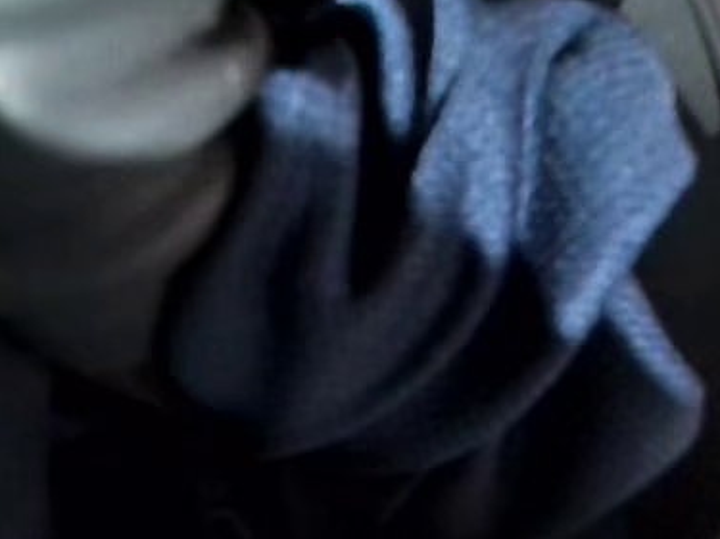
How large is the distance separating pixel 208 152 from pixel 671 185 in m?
0.049

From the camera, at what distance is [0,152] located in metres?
0.059

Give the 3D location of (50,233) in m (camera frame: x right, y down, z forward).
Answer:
(-0.035, -0.004, 0.068)

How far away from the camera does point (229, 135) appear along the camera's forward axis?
6.8 centimetres

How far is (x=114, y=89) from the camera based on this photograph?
0.060 m

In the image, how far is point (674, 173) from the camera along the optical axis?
0.215ft

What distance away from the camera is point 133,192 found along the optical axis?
0.217 ft

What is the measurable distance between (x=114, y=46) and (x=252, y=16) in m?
0.016

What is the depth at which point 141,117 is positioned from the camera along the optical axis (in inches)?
2.43

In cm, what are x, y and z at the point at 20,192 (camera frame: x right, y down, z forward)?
(-3.5, -0.8, 6.3)

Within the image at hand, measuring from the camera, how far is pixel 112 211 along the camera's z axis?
6.7cm

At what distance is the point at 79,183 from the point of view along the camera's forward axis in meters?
0.063

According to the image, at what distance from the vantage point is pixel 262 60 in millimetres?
68

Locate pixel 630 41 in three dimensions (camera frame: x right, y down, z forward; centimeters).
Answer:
(3.0, -2.5, 7.2)
